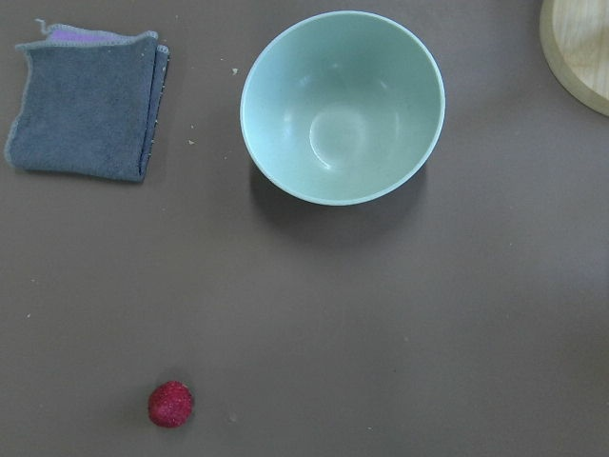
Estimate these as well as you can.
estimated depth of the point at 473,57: 13.4 in
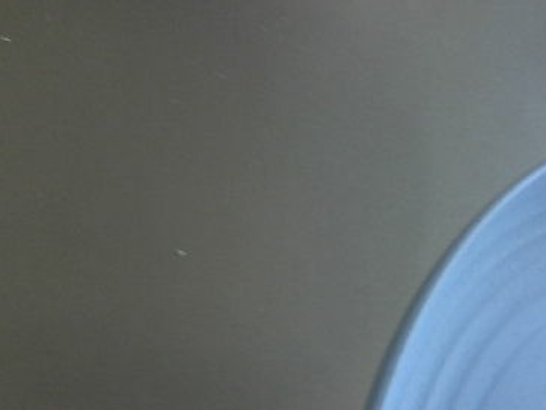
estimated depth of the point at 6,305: 11.1 in
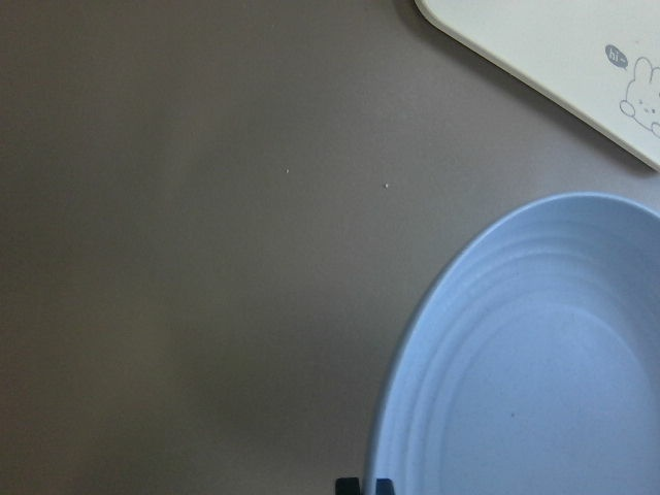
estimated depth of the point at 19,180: 8.6 in
